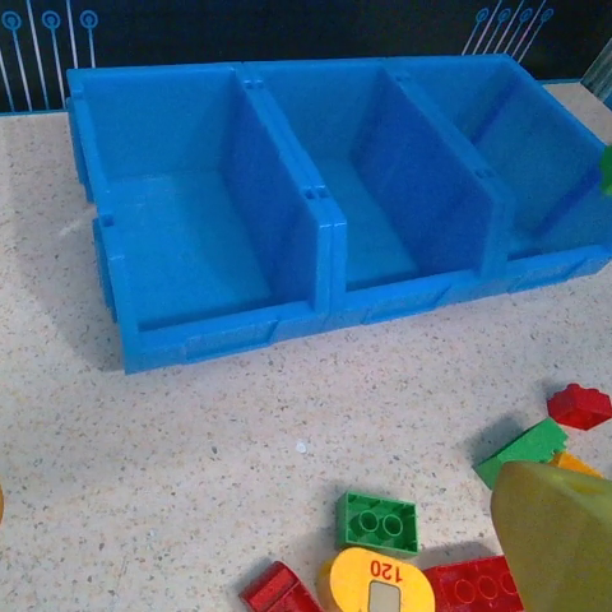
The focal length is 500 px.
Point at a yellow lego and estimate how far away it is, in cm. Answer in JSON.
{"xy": [362, 580], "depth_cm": 28.9}
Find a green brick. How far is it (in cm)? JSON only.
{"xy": [378, 523], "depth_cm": 31.9}
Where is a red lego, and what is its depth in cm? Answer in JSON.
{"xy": [575, 407], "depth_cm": 38.3}
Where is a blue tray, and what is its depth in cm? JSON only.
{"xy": [281, 200], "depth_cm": 38.8}
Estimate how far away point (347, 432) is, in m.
0.375
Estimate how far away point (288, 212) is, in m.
0.376
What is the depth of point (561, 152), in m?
0.485
